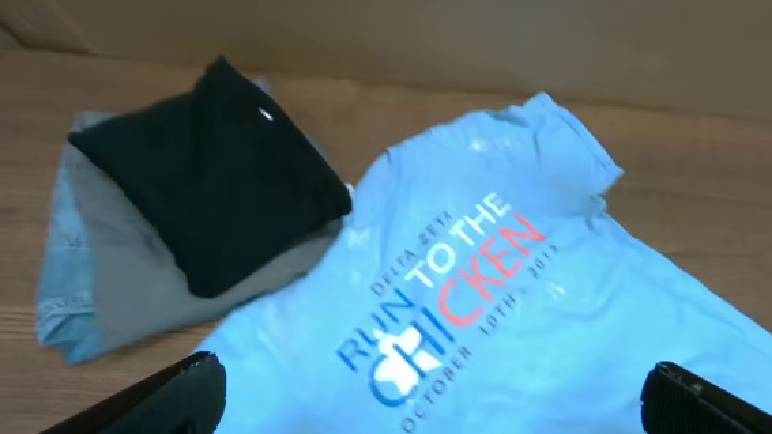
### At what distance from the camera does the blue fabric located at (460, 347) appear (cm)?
53.6

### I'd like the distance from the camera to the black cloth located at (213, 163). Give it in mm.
456

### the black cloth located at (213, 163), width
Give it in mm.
180

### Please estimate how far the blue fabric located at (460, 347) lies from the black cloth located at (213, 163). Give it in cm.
34.6

